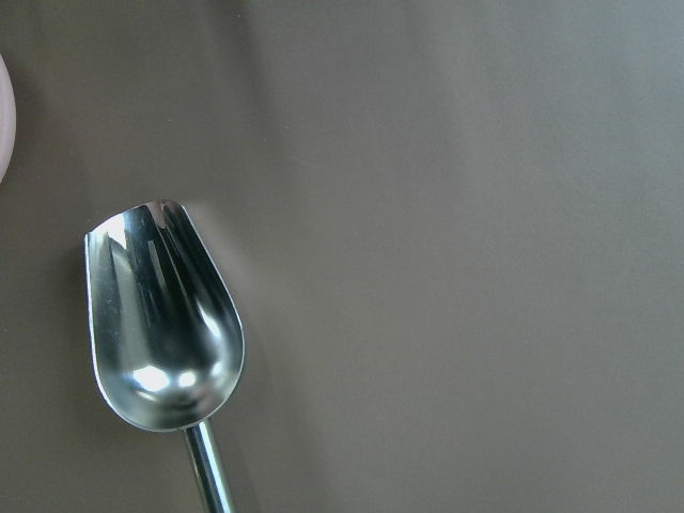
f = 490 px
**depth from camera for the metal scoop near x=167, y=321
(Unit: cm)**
33.0 cm

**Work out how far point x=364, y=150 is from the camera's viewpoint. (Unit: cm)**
34.6 cm

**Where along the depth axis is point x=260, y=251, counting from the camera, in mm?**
352 mm

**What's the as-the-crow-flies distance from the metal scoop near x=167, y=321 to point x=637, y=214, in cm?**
33.3 cm

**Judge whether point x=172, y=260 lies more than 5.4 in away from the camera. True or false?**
true

